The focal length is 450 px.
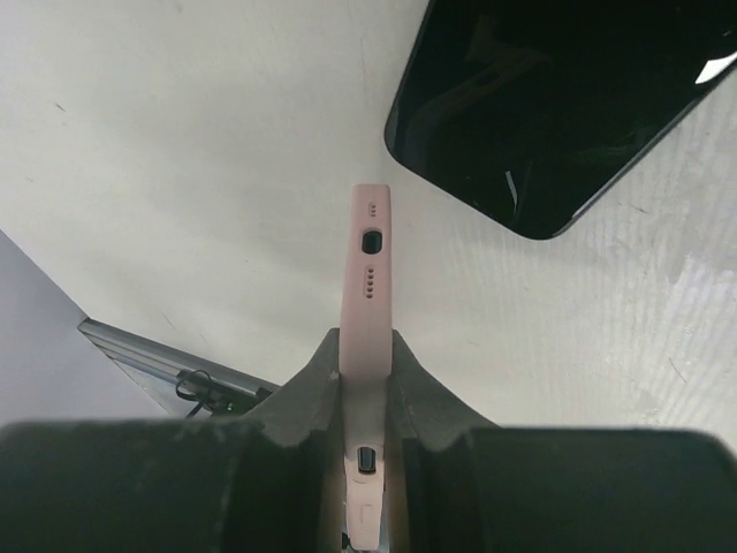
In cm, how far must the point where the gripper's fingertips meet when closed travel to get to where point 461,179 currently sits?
6.3

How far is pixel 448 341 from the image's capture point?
0.24 metres

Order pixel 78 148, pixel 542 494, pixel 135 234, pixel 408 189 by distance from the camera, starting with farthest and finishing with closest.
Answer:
pixel 135 234 > pixel 78 148 > pixel 408 189 > pixel 542 494

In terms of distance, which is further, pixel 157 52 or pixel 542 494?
pixel 157 52

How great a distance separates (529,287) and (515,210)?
0.142ft

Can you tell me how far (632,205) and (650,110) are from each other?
0.113 feet

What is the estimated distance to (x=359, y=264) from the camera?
0.12 meters

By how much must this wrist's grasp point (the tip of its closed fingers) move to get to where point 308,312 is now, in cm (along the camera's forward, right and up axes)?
(13.8, -3.8, -0.2)

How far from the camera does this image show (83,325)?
0.64 meters

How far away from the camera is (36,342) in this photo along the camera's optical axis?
59.7cm

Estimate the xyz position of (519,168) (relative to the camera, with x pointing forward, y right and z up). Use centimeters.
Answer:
(14.2, 4.8, 3.6)

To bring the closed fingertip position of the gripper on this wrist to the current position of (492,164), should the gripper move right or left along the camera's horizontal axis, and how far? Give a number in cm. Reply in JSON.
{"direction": "right", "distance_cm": 4.1}

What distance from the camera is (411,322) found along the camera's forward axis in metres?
0.24

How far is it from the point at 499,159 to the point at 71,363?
27.73 inches

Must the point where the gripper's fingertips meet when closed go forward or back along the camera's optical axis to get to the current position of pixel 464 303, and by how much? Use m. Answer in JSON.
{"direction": "forward", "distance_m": 0.060}

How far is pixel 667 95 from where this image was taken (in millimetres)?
109

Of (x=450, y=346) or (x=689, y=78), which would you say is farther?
(x=450, y=346)

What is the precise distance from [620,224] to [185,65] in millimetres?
176

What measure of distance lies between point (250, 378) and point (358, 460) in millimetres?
346

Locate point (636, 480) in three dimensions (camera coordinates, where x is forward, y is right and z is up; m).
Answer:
(0.031, 0.019, -0.014)

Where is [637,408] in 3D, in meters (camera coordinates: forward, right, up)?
(0.208, 0.125, -0.059)

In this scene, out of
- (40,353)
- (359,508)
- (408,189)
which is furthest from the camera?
(40,353)

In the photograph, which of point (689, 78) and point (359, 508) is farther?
point (359, 508)

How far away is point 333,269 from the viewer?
0.24 m

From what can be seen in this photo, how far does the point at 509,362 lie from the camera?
0.23m

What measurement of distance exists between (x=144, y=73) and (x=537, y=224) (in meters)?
0.18

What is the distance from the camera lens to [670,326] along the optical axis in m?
0.17
